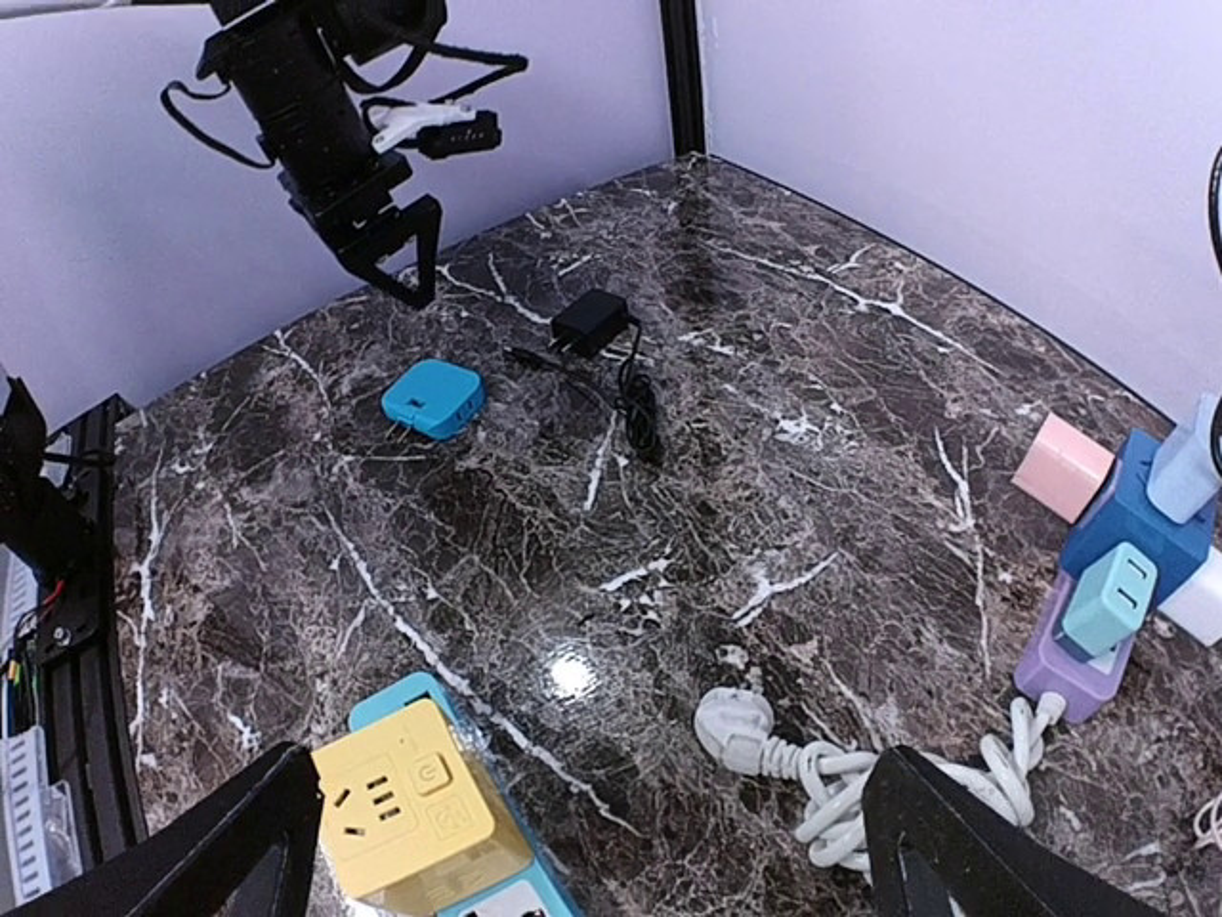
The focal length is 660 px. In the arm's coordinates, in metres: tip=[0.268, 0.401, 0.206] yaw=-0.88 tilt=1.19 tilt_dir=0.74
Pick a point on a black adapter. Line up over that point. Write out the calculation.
Black adapter: at (596, 316)
Going straight down, the gripper lands at: (650, 894)
Error right in the image ≈ -0.018 m
Error up in the image ≈ 0.367 m
Image right, in the arm's axes = (cos(yaw), sin(yaw)) = (cos(-0.88), sin(-0.88)) = (0.637, -0.771)
Image up, in the arm's axes = (-sin(yaw), cos(yaw)) = (0.771, 0.637)
Move = error right × image right + error up × image up = -0.018 × (0.637, -0.771) + 0.367 × (0.771, 0.637) = (0.271, 0.248) m
Goal = tip + move = (0.268, 0.401) + (0.271, 0.248) = (0.539, 0.649) m
Distance to move = √(0.271² + 0.248²) = 0.367 m
Lined up before moving (within 0.02 m)? 0.367 ≥ 0.02, so no
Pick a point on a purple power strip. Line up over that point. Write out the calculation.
Purple power strip: at (1089, 686)
Going straight down, the gripper lands at: (650, 894)
Error right in the image ≈ 0.211 m
Error up in the image ≈ 0.054 m
Image right, in the arm's axes = (cos(yaw), sin(yaw)) = (cos(-0.88), sin(-0.88)) = (0.637, -0.771)
Image up, in the arm's axes = (-sin(yaw), cos(yaw)) = (0.771, 0.637)
Move = error right × image right + error up × image up = 0.211 × (0.637, -0.771) + 0.054 × (0.771, 0.637) = (0.176, -0.128) m
Goal = tip + move = (0.268, 0.401) + (0.176, -0.128) = (0.444, 0.273) m
Distance to move = √(0.176² + (-0.128)²) = 0.218 m
Lined up before moving (within 0.02 m)? 0.218 ≥ 0.02, so no
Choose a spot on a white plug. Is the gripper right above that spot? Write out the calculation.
White plug: at (736, 721)
Going straight down, the gripper lands at: (650, 894)
Error right in the image ≈ 0.040 m
Error up in the image ≈ 0.068 m
Image right, in the arm's axes = (cos(yaw), sin(yaw)) = (cos(-0.88), sin(-0.88)) = (0.637, -0.771)
Image up, in the arm's axes = (-sin(yaw), cos(yaw)) = (0.771, 0.637)
Move = error right × image right + error up × image up = 0.040 × (0.637, -0.771) + 0.068 × (0.771, 0.637) = (0.078, 0.012) m
Goal = tip + move = (0.268, 0.401) + (0.078, 0.012) = (0.346, 0.413) m
Distance to move = √(0.078² + 0.012²) = 0.079 m
Lined up (within 0.02 m)? 0.079 ≥ 0.02, so no
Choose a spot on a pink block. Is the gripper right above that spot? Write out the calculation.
Pink block: at (1062, 472)
Going straight down, the gripper lands at: (650, 894)
Error right in the image ≈ 0.218 m
Error up in the image ≈ 0.151 m
Image right, in the arm's axes = (cos(yaw), sin(yaw)) = (cos(-0.88), sin(-0.88)) = (0.637, -0.771)
Image up, in the arm's axes = (-sin(yaw), cos(yaw)) = (0.771, 0.637)
Move = error right × image right + error up × image up = 0.218 × (0.637, -0.771) + 0.151 × (0.771, 0.637) = (0.255, -0.072) m
Goal = tip + move = (0.268, 0.401) + (0.255, -0.072) = (0.523, 0.329) m
Distance to move = √(0.255² + (-0.072)²) = 0.265 m
Lined up (within 0.02 m)? 0.265 ≥ 0.02, so no
